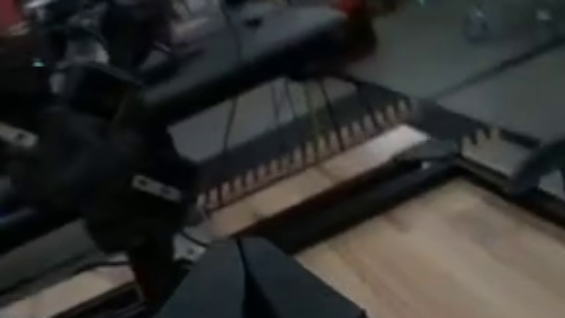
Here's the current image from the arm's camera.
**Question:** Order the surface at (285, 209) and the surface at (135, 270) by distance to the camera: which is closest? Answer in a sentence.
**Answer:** The surface at (135, 270) sits closer.

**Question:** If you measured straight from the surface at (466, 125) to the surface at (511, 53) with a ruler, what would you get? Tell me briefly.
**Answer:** About 81.6cm.

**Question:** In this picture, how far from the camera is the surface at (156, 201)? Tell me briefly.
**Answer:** Maybe 48.6cm.

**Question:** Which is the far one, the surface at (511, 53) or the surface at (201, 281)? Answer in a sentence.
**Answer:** The more distant is the surface at (511, 53).

